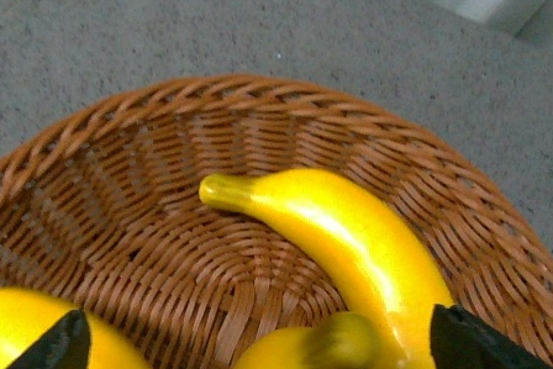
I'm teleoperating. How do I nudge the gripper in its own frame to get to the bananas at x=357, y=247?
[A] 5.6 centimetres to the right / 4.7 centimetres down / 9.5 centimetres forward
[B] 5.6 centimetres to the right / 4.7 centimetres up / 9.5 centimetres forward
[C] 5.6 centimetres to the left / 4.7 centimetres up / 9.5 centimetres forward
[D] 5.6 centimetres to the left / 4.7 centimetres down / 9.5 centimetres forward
A
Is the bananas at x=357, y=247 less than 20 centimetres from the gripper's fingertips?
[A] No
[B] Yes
B
